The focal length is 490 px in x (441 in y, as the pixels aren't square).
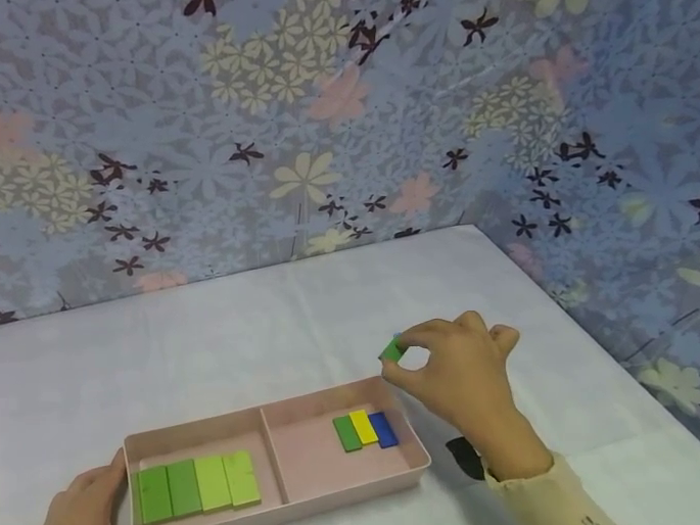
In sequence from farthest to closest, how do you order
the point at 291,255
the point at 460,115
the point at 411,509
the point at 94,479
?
the point at 291,255 > the point at 460,115 > the point at 411,509 > the point at 94,479

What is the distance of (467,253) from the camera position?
82.8 centimetres

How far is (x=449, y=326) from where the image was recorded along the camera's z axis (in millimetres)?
494

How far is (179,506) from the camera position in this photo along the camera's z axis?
0.46 meters

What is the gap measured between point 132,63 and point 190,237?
0.28 metres

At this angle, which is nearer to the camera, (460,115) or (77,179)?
(77,179)

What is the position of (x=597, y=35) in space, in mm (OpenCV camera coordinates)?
(260, -268, 599)

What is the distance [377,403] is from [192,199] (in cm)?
35.5

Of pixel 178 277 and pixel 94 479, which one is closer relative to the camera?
pixel 94 479

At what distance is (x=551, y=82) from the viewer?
0.65 m

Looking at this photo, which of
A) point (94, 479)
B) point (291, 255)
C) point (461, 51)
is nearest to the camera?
point (94, 479)

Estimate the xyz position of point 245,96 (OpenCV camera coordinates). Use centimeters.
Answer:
(-10.9, -19.0, 51.4)

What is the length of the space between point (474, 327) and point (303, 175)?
297 mm

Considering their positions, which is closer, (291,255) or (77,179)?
(77,179)

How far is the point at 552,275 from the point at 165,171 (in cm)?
56.8

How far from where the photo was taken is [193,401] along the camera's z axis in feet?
1.86

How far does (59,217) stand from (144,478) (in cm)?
34.0

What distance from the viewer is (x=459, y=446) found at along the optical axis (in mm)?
490

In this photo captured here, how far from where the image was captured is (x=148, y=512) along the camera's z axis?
45.6 cm

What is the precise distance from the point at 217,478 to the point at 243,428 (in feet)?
0.21

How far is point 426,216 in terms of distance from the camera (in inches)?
32.37

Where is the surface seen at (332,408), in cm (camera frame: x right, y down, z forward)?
(-2.1, 19.3, 57.8)

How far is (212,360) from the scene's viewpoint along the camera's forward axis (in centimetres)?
62.4
